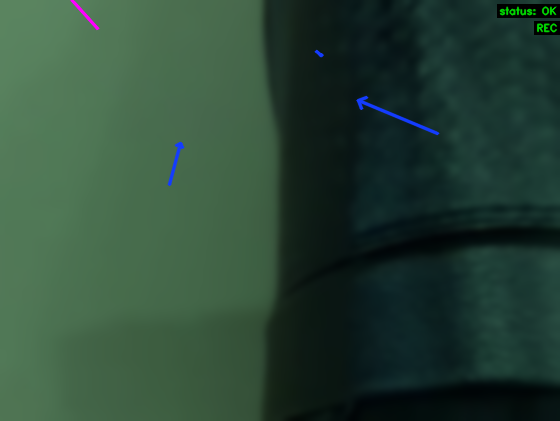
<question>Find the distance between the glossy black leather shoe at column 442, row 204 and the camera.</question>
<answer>11.5 centimetres</answer>
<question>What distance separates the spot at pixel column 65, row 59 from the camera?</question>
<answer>17.5 centimetres</answer>
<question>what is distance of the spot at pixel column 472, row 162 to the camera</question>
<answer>11.6 centimetres</answer>
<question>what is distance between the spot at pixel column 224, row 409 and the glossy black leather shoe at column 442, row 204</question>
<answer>11.2 centimetres</answer>
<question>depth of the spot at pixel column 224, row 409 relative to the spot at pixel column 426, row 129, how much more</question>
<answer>8.2 centimetres</answer>
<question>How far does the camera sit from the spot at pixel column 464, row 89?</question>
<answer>12.1 centimetres</answer>
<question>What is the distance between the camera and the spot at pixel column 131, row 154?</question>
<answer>18.2 centimetres</answer>
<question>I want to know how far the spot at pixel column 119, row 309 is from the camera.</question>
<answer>19.2 centimetres</answer>
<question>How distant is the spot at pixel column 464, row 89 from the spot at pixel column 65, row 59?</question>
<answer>10.1 centimetres</answer>
